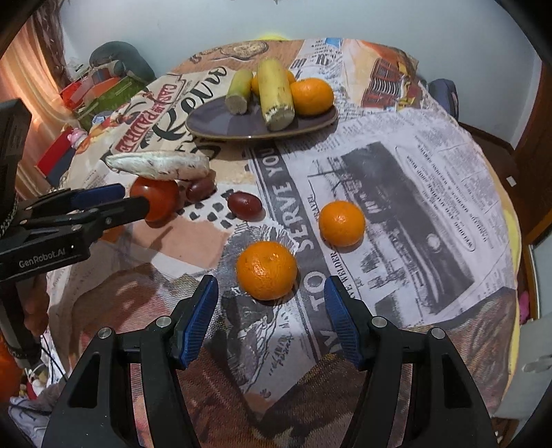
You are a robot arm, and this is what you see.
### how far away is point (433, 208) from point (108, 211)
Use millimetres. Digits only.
258

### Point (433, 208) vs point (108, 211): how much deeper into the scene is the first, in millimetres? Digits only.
34

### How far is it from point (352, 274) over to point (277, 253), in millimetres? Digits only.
56

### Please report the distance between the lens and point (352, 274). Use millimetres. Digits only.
137

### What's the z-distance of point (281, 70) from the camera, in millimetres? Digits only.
209

